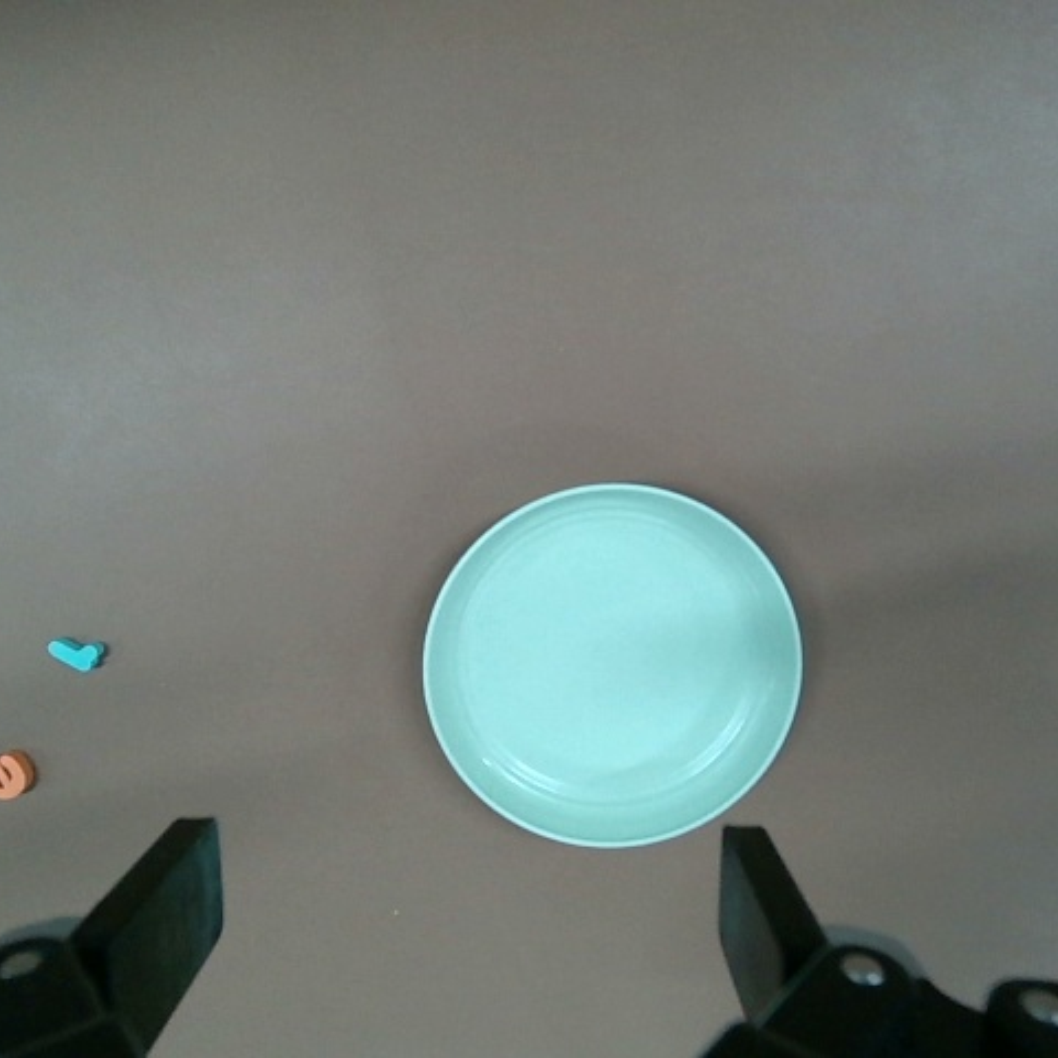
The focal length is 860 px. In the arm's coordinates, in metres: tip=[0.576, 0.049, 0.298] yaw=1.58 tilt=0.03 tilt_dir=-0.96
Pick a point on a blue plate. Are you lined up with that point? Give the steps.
Blue plate: pixel (613, 660)
Spot straight below the gripper: (521, 572)
Error right in the image ≈ 0.049 m
Error up in the image ≈ -0.050 m
Image right, in the arm's axes = (cos(yaw), sin(yaw)) = (cos(1.58), sin(1.58)) = (-0.009, 1.000)
Image up, in the arm's axes = (-sin(yaw), cos(yaw)) = (-1.000, -0.009)
Move = error right * image right + error up * image up = 0.049 * (-0.009, 1.000) + (-0.050) * (-1.000, -0.009) = (0.050, 0.049) m
Target = tip + move = (0.576, 0.049) + (0.050, 0.049) = (0.626, 0.098) m
Distance to move = sqrt(0.050^2 + 0.049^2) = 0.070 m
Lined up (within 0.02 m)? 0.070 >= 0.02, so no
